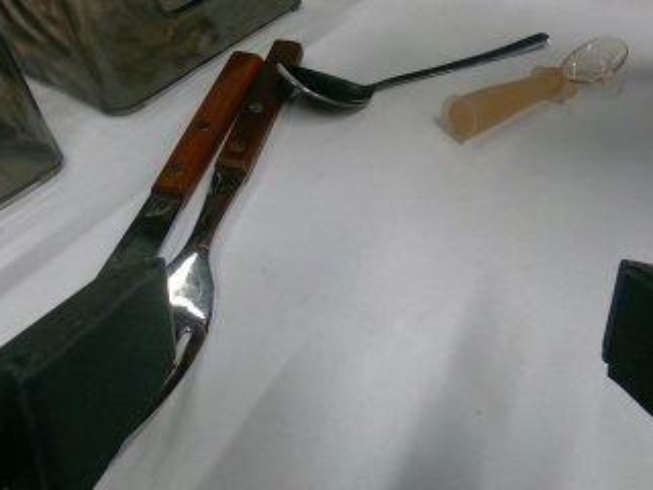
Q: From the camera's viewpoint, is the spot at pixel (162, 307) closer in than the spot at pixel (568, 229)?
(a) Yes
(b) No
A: (a) Yes
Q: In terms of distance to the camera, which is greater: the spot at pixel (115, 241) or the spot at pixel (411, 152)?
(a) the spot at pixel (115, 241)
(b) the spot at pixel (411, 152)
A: (b) the spot at pixel (411, 152)
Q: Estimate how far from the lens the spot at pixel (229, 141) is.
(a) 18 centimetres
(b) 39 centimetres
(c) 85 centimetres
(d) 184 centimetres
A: (a) 18 centimetres
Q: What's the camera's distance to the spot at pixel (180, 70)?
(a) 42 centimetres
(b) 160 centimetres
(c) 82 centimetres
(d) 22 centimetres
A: (d) 22 centimetres
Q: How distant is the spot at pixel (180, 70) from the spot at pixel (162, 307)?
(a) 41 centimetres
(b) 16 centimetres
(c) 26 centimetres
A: (b) 16 centimetres
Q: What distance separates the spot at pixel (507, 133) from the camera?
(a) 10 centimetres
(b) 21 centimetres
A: (b) 21 centimetres
